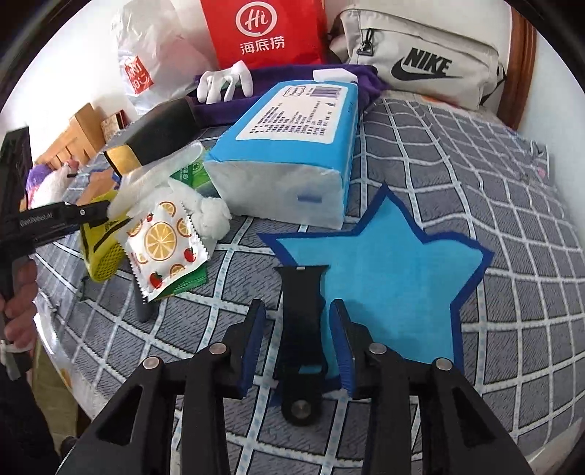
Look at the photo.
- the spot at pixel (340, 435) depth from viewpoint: 8.2 cm.
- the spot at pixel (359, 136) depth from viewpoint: 21.3 cm.
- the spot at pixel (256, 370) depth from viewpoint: 10.9 cm.
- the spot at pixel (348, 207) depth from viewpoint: 16.3 cm.
